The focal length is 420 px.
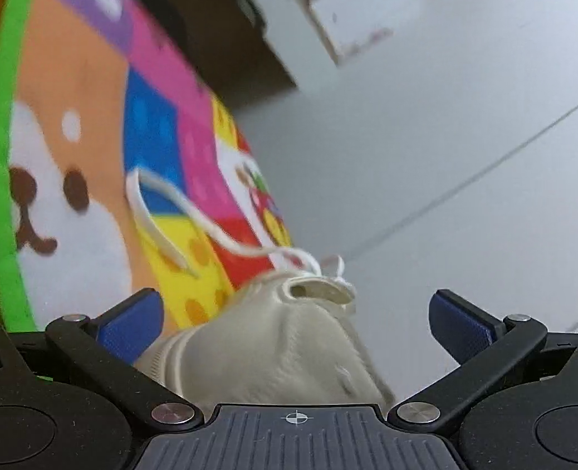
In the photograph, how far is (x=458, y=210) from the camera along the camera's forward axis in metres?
0.763

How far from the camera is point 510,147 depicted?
0.762 meters

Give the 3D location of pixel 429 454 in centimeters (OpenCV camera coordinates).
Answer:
(2.1, 3.3, 5.3)

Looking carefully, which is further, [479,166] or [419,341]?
[479,166]

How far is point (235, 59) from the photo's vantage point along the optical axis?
1.666 m

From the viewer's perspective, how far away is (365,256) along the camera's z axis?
0.831 metres

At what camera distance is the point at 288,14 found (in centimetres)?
117.5

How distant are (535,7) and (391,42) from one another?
0.503 metres

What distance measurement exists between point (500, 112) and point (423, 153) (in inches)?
8.26

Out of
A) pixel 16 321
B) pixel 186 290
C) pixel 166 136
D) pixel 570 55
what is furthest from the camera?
pixel 570 55

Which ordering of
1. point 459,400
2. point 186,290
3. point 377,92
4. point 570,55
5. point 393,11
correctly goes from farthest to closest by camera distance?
1. point 393,11
2. point 377,92
3. point 570,55
4. point 186,290
5. point 459,400

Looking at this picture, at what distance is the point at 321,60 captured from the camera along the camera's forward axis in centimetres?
130.0

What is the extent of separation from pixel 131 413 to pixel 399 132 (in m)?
1.000

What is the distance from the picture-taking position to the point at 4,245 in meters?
0.120

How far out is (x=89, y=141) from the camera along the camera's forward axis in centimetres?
19.6

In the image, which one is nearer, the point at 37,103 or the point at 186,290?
the point at 37,103

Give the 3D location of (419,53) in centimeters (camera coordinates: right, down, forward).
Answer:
(39.7, -54.6, 112.8)

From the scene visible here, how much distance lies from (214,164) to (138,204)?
18.2 cm

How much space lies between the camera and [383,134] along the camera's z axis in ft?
3.293

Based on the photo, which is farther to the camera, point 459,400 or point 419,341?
point 419,341

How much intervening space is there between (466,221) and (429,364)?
0.280 m

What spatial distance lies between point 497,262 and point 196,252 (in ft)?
1.876

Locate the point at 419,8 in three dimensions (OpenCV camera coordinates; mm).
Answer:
(474, -808, 1281)
